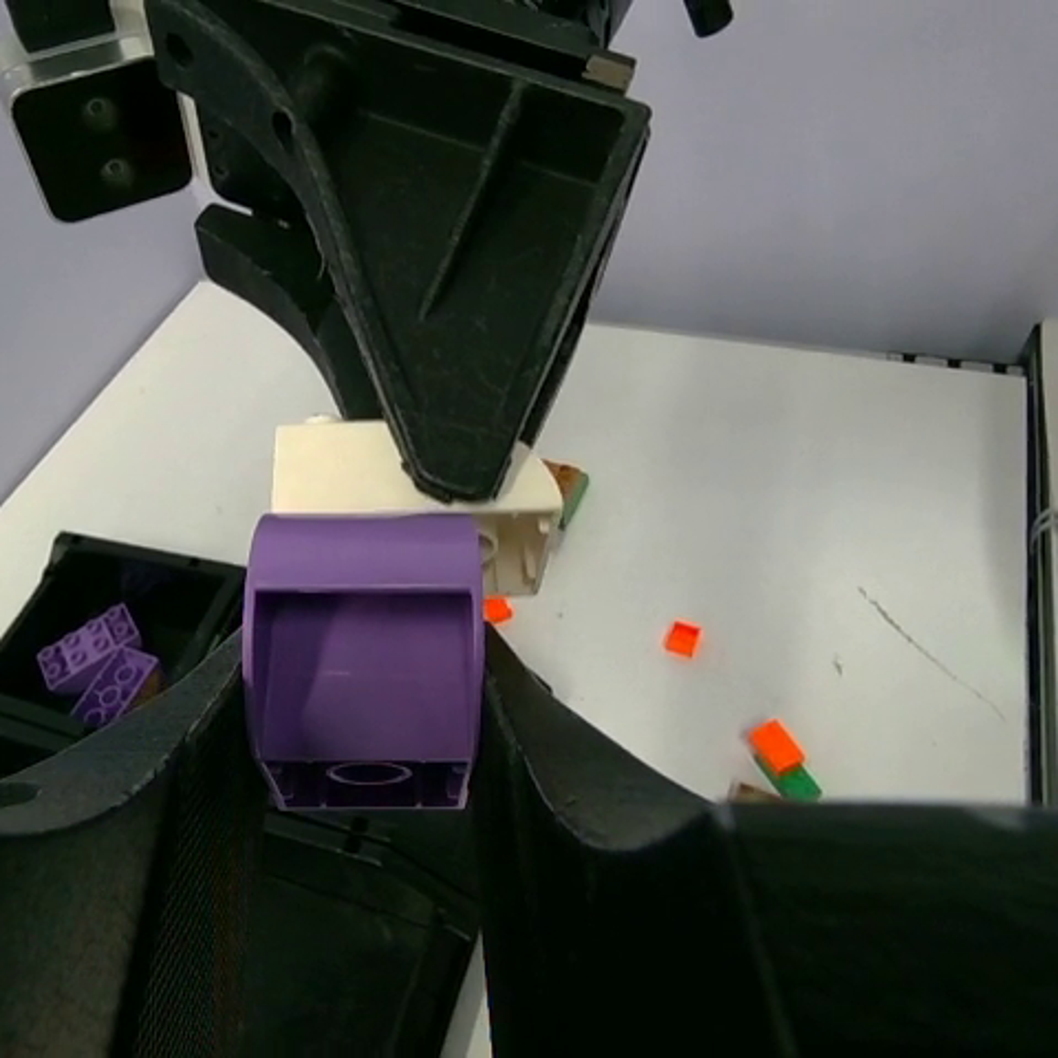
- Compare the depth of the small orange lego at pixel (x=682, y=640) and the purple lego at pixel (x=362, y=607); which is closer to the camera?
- the purple lego
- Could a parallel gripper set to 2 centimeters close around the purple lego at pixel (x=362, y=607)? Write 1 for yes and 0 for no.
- 0
